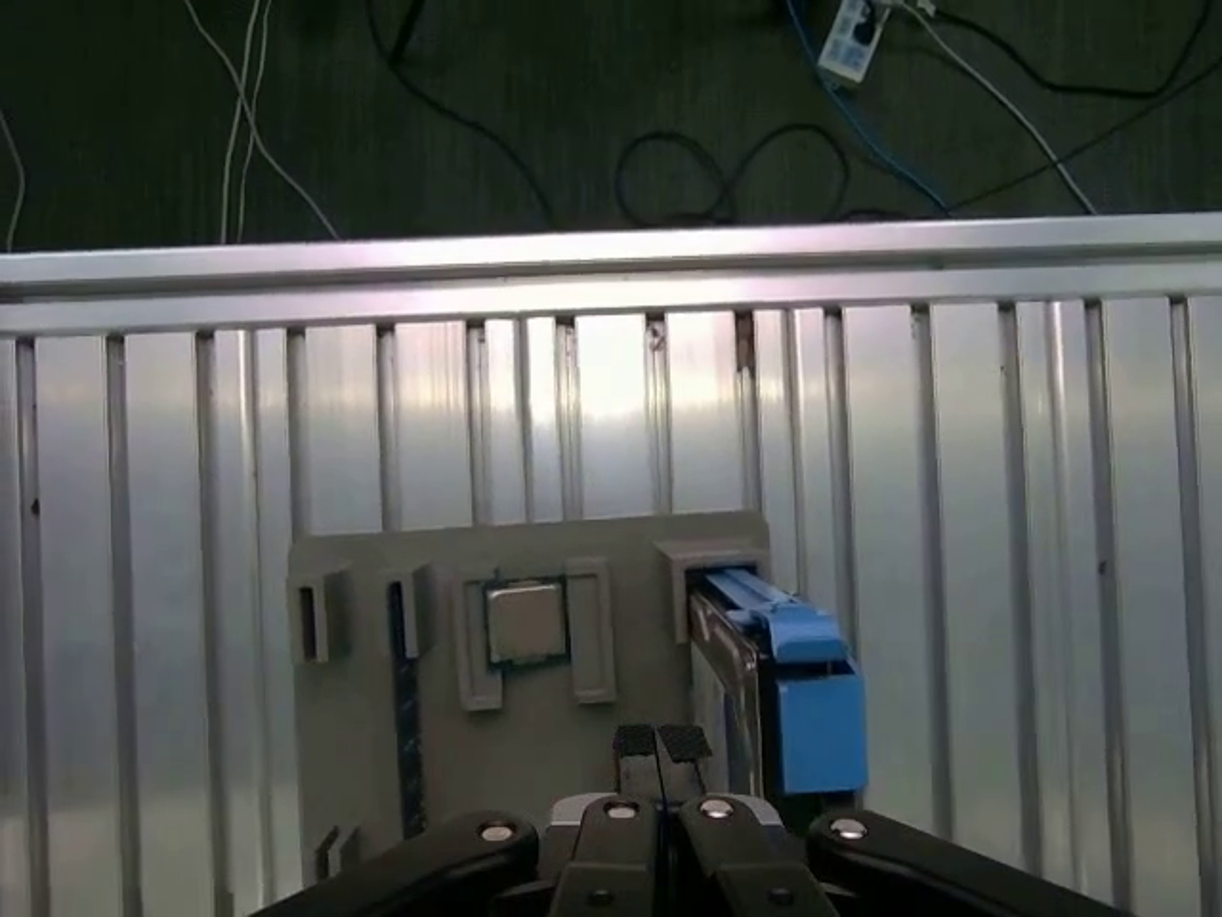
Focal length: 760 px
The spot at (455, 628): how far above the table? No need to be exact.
18 mm
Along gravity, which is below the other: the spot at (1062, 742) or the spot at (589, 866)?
the spot at (1062, 742)
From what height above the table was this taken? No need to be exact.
338 mm
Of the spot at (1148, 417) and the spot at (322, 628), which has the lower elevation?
the spot at (1148, 417)
